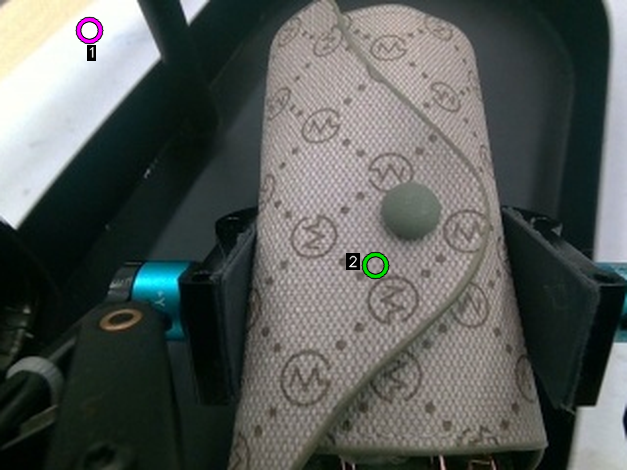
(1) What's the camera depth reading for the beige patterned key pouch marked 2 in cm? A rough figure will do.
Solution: 7
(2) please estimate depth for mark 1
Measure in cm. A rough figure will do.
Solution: 22
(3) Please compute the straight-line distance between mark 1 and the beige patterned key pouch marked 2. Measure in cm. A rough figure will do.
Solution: 21
